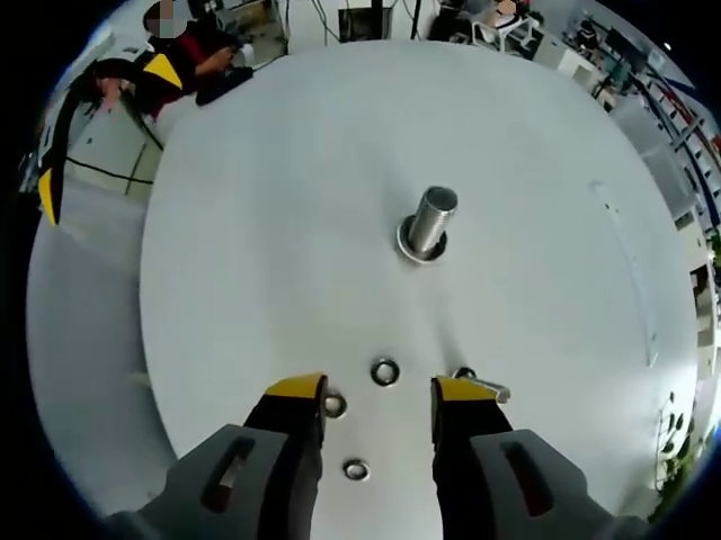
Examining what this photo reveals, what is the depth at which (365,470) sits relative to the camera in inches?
5.09

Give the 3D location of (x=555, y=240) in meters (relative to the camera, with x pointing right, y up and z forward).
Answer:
(0.184, 0.035, 0.181)

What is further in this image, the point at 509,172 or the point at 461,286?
the point at 509,172

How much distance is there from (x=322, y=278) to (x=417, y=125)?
18.9 centimetres

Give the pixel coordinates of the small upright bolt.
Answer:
(464, 375)

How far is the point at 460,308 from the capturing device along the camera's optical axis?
163mm

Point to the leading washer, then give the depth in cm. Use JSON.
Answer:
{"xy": [385, 372], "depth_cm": 15.1}

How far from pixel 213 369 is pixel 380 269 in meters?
0.153

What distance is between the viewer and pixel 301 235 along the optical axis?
0.179 metres

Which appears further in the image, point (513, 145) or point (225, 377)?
point (513, 145)

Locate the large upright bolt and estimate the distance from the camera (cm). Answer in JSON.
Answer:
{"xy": [427, 223], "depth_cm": 12.4}

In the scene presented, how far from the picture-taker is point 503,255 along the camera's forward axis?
0.574ft

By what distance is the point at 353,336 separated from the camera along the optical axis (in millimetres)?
158

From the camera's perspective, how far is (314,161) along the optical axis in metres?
0.200

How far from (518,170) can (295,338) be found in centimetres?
26.8

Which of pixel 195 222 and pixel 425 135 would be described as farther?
pixel 425 135

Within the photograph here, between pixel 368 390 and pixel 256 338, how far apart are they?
0.290 ft

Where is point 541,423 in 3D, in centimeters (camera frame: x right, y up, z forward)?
(14.7, -12.7, 13.4)

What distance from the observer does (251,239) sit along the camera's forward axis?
17.8 centimetres

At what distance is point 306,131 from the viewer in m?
0.213
